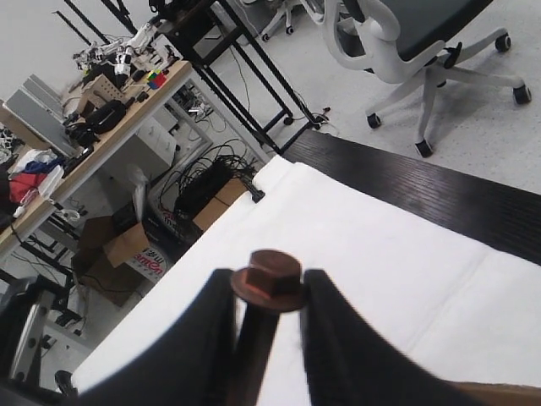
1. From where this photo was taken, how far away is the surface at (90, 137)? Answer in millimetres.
1745 mm
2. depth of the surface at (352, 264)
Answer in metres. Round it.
0.46 m
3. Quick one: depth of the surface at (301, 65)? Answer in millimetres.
2959 mm
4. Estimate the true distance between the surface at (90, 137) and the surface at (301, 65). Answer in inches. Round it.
66 in
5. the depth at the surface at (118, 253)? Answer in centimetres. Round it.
199 cm
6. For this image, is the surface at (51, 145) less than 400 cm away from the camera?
Yes
